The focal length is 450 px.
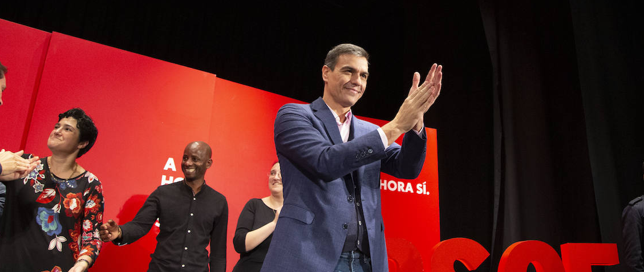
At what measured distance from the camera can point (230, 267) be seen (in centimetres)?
417

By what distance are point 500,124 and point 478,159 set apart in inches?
28.2

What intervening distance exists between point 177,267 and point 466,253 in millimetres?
2319

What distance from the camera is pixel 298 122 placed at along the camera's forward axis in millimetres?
1544

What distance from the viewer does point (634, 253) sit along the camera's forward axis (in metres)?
3.93

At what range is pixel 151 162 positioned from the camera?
3.91m

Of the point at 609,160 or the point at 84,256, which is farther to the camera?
the point at 609,160

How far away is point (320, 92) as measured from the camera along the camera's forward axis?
8.25 metres

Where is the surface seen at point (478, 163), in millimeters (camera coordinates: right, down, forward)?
(2503, 447, 7086)

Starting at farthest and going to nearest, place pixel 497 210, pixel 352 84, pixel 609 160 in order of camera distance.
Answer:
pixel 497 210 > pixel 609 160 > pixel 352 84

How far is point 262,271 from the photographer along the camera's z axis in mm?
1384

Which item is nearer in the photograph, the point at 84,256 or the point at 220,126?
the point at 84,256

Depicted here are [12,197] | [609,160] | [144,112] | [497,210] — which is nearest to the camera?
[12,197]

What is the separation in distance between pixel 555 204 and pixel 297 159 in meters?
5.26

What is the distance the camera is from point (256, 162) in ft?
15.0

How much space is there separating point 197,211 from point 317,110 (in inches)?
78.2

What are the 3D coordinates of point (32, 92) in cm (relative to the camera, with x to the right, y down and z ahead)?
(-229, -34, 358)

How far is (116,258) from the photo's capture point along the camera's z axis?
11.7ft

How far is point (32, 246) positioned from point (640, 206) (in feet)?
15.9

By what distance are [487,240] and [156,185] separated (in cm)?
509

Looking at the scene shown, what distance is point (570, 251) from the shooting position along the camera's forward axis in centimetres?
378

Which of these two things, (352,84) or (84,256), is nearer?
(352,84)

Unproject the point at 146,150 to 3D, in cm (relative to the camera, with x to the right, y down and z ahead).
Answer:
(-152, 13, 391)
